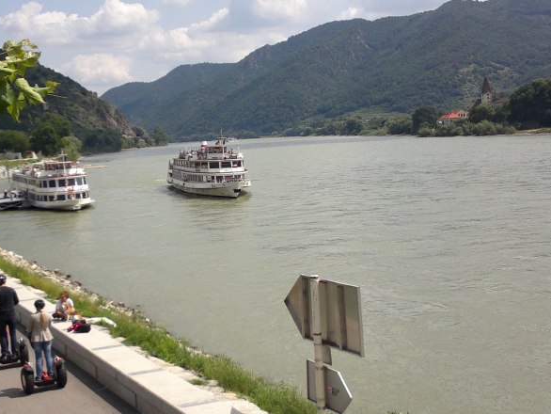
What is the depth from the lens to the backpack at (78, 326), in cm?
1000.0
